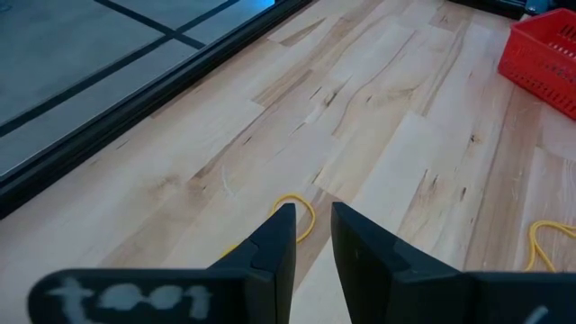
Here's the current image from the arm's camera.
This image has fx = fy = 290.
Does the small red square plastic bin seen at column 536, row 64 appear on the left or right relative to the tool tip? Right.
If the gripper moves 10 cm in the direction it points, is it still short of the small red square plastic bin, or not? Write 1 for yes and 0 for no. 1
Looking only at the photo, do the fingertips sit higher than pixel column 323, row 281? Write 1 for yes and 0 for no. 1.
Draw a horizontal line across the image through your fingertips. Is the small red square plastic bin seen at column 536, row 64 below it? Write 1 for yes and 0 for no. 0.
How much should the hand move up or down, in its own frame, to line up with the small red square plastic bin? Up by 5.1 cm.
